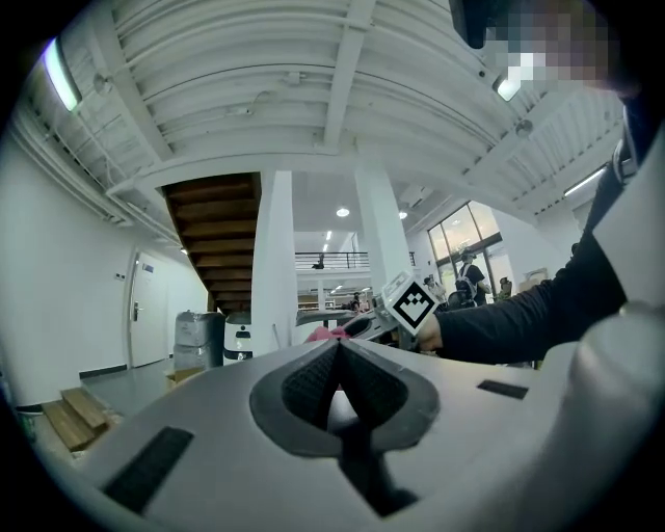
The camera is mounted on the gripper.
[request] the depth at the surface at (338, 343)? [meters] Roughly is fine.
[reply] about 0.10 m
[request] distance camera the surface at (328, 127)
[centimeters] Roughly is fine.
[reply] about 104 cm
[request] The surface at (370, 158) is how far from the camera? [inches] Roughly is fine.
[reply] about 50 in
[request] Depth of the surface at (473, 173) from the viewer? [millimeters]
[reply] about 1554 mm
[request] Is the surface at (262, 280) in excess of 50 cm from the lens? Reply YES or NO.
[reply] YES
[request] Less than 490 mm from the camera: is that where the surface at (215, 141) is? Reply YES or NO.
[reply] NO
